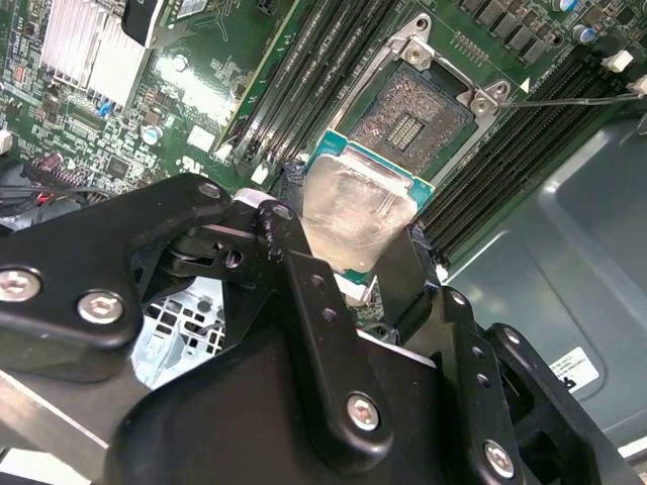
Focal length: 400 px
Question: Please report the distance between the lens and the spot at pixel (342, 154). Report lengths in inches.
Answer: Roughly 5.3in.

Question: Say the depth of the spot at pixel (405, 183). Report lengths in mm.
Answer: Roughly 142mm.

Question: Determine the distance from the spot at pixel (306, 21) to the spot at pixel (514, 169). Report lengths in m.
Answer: Roughly 0.142m.

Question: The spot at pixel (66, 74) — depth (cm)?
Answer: Roughly 20.5cm.

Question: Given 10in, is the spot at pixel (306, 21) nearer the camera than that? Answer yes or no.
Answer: Yes.

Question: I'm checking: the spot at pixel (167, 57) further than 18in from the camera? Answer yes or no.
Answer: No.

